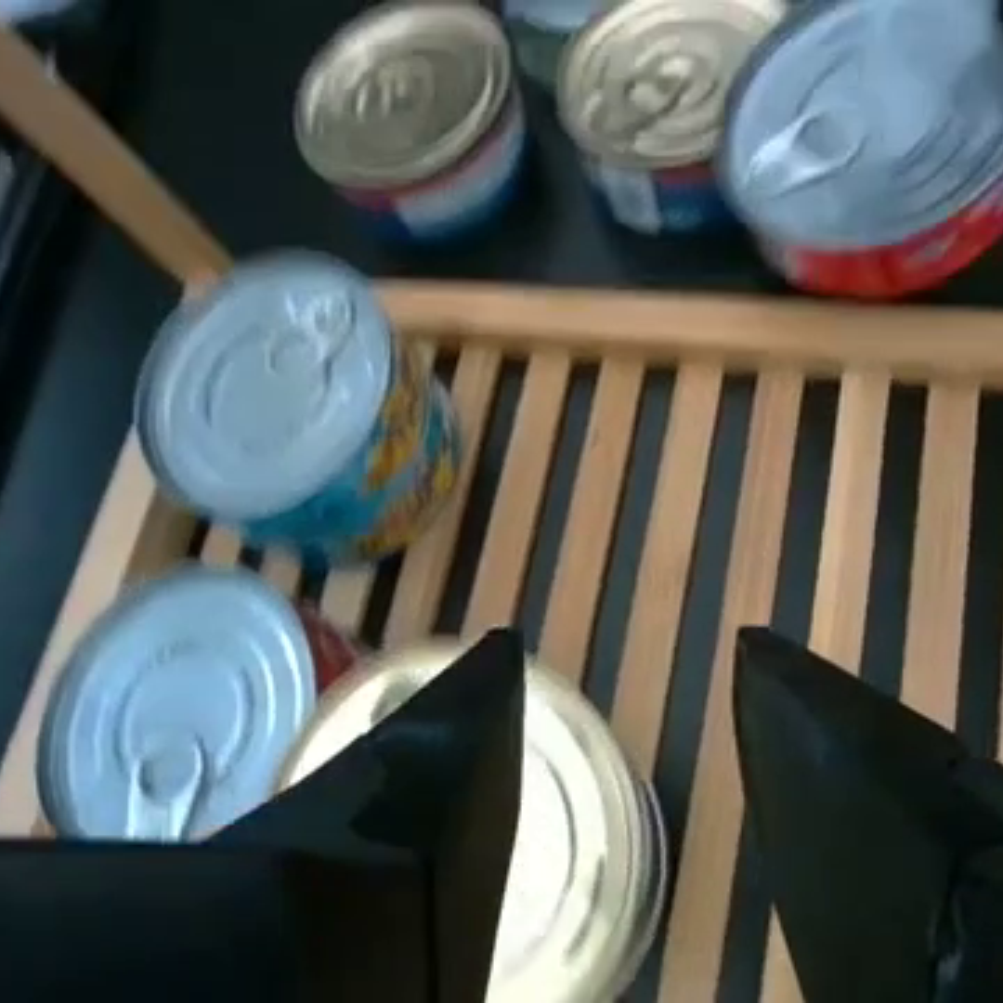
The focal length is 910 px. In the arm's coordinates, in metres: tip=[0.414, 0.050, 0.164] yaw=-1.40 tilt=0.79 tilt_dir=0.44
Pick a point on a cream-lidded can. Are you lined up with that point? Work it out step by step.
Cream-lidded can: pixel (561, 820)
Spot straight below the gripper: (742, 798)
Offset right in the image ≈ -0.041 m
Offset up in the image ≈ -0.009 m
Image right, in the arm's axes = (cos(yaw), sin(yaw)) = (cos(-1.40), sin(-1.40)) = (0.170, -0.985)
Image up, in the arm's axes = (-sin(yaw), cos(yaw)) = (0.985, 0.170)
Move = offset right × image right + offset up × image up = -0.041 × (0.170, -0.985) + (-0.009) × (0.985, 0.170) = (-0.016, 0.039) m
Goal = tip + move = (0.414, 0.050) + (-0.016, 0.039) = (0.398, 0.089) m
Length of the move = √((-0.016)² + 0.039²) = 0.042 m
Lined up (within 0.02 m)? 0.042 ≥ 0.02, so no
